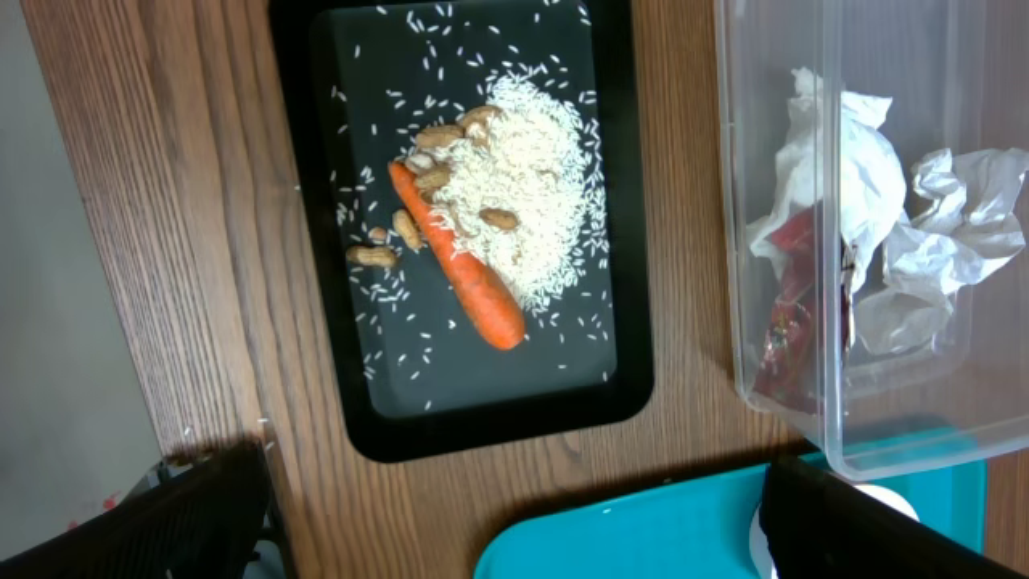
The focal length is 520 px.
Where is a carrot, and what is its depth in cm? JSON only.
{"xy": [491, 307], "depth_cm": 31.1}
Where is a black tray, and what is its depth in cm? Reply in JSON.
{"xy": [487, 396], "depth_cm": 34.5}
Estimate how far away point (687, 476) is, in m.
0.384
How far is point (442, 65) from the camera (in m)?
0.301
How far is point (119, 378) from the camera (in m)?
0.303
